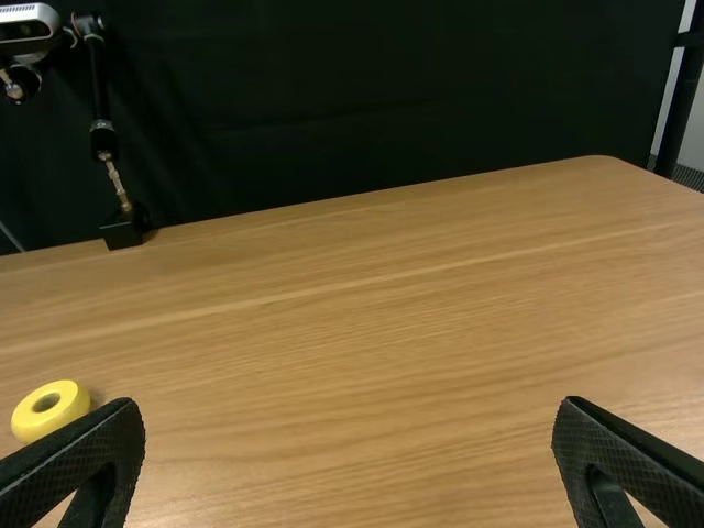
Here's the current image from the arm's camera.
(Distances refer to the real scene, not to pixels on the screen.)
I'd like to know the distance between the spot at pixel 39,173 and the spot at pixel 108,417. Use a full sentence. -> The real-world distance between the spot at pixel 39,173 and the spot at pixel 108,417 is approximately 73.5 centimetres.
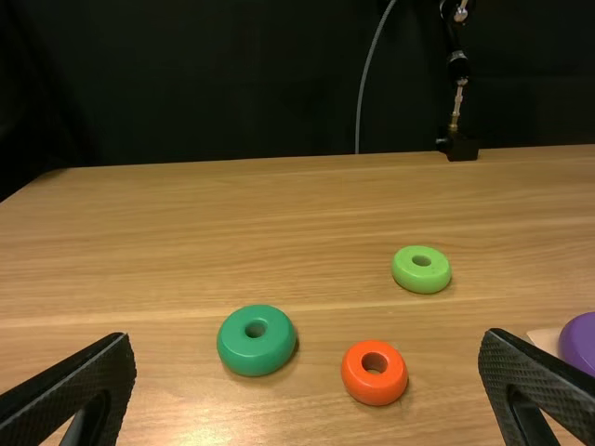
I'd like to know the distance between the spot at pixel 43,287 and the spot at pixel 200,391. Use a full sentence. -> The real-world distance between the spot at pixel 43,287 and the spot at pixel 200,391 is approximately 21.0 centimetres.
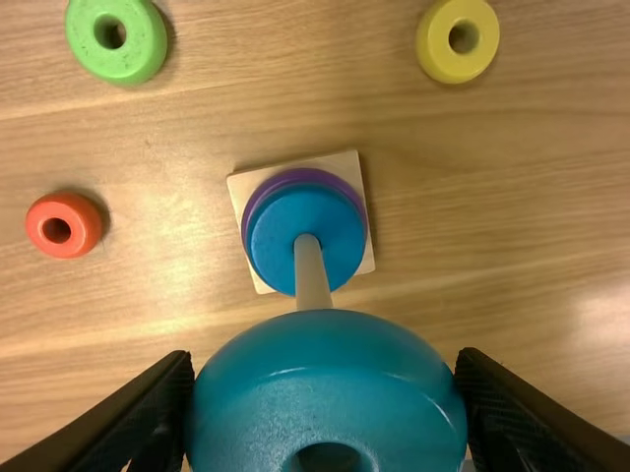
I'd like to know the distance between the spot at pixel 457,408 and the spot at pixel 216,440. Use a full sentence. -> The real-world distance between the spot at pixel 457,408 and the spot at pixel 216,440 is approximately 5.0 centimetres.
